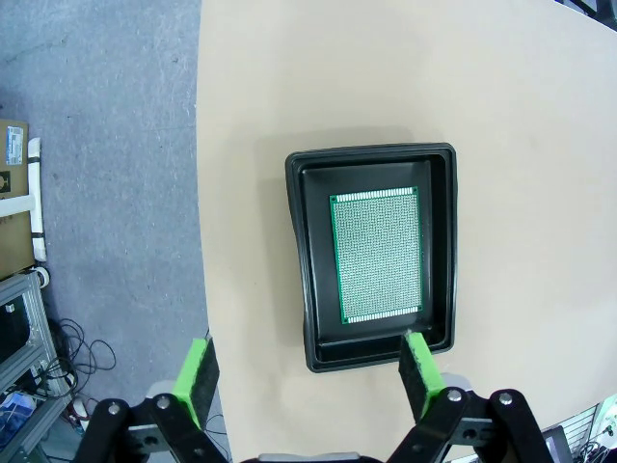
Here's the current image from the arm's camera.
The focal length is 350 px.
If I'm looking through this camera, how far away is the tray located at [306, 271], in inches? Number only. 10.8
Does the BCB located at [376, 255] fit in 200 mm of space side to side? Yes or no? Yes.
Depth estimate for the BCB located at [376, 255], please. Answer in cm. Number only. 30.5
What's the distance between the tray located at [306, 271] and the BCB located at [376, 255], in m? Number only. 0.071
